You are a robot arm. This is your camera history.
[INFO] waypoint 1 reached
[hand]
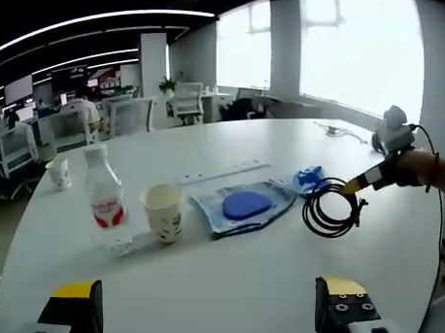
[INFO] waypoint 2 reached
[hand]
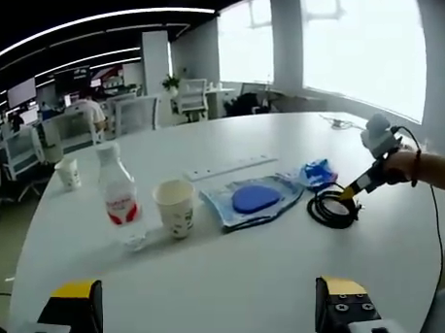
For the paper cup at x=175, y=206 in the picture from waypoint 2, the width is 5 cm.
